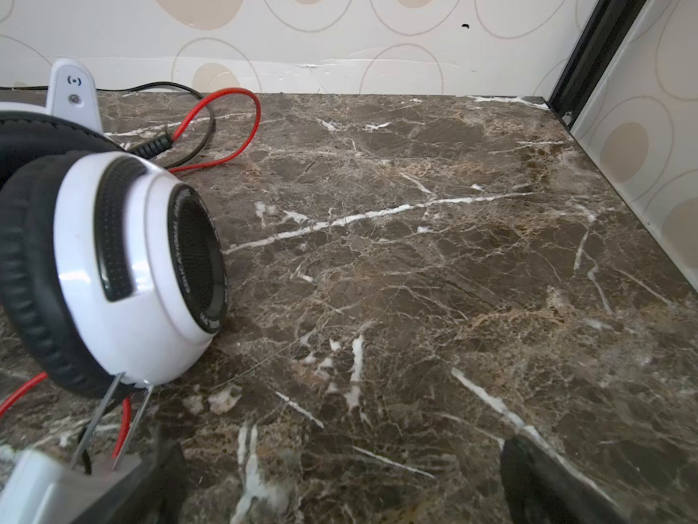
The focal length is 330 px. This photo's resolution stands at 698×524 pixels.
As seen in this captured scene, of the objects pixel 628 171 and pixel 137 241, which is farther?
pixel 628 171

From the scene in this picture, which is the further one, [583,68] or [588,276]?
[583,68]

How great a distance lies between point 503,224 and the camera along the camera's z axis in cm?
25.0

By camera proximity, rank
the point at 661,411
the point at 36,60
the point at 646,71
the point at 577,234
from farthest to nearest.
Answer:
the point at 36,60, the point at 646,71, the point at 577,234, the point at 661,411

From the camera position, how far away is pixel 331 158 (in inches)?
11.53

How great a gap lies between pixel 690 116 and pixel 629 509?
315mm

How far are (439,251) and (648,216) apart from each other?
25.1 centimetres

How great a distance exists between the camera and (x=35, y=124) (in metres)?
0.142

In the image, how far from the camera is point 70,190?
110mm

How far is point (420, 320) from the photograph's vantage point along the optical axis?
0.198m

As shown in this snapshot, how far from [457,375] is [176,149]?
11.29 inches

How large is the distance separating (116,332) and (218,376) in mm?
72

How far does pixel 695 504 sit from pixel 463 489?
0.105 m

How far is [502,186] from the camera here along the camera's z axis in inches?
10.99

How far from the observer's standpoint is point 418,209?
258 millimetres

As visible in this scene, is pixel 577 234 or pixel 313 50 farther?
pixel 313 50

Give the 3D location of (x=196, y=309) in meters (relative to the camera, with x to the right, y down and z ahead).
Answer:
(-0.062, 0.018, 0.131)

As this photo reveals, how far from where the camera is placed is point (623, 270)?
8.98 inches

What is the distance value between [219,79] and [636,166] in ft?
1.518

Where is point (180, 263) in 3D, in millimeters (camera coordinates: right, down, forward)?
(-66, 1, 126)

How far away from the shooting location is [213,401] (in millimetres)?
165

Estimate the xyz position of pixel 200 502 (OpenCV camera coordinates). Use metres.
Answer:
(-0.065, 0.099, 0.140)

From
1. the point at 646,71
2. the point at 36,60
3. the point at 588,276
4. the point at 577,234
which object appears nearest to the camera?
the point at 588,276
